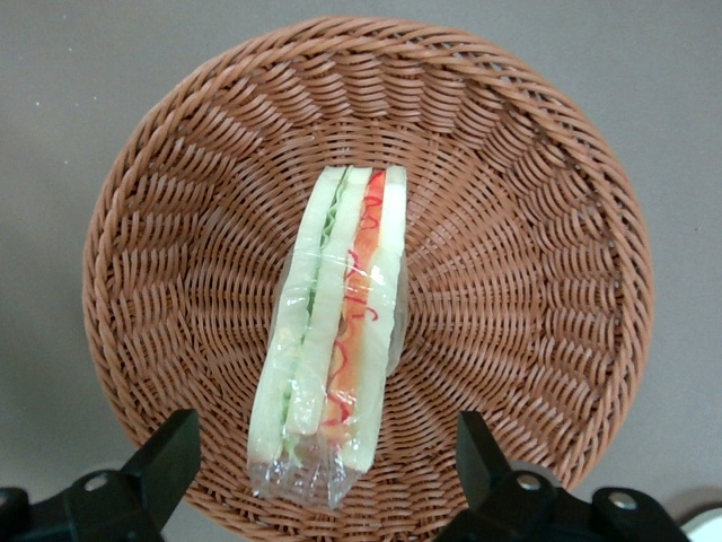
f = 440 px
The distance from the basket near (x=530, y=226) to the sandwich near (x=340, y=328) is 5.5 in.
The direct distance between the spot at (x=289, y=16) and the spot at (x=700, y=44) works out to 9.0 in.
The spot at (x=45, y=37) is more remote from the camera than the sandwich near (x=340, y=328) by 3.1 in.
